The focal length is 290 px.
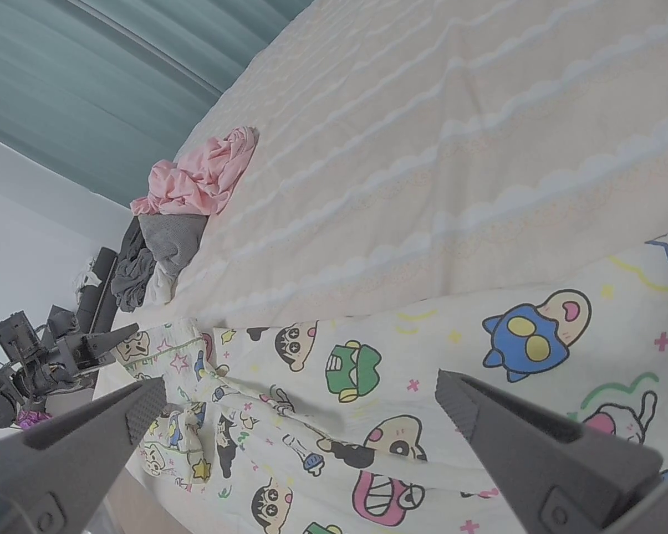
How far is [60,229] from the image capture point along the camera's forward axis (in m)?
1.76

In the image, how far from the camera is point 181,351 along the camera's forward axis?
31.7 centimetres

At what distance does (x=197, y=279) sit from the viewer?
1.563ft

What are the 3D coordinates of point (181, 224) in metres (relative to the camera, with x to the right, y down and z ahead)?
(-0.295, -0.080, 0.503)

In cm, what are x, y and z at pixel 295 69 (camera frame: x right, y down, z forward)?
(-7.9, -45.3, 56.5)

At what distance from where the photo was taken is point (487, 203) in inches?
7.23

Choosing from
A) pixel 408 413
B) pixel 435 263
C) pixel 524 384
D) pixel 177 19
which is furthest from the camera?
pixel 177 19

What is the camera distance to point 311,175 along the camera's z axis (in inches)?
13.56

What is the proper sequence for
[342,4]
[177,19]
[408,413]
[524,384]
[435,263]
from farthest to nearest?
[177,19] → [342,4] → [435,263] → [408,413] → [524,384]

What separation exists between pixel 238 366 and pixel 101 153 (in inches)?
92.70

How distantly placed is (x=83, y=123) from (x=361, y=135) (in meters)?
2.24

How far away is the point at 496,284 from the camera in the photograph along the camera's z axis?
0.541 ft

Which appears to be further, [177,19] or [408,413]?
[177,19]

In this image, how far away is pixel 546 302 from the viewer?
133 millimetres

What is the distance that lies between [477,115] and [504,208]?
0.09 metres

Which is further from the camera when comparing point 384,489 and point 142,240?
point 142,240

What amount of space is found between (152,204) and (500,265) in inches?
25.81

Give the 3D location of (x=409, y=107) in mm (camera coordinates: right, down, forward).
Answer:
(81, -159, 264)

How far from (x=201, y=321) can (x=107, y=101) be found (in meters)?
1.89

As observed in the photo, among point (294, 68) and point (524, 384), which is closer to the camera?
point (524, 384)

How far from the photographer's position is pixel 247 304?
0.34 m

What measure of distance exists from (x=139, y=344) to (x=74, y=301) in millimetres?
2495

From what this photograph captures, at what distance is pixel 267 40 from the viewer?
118.2cm
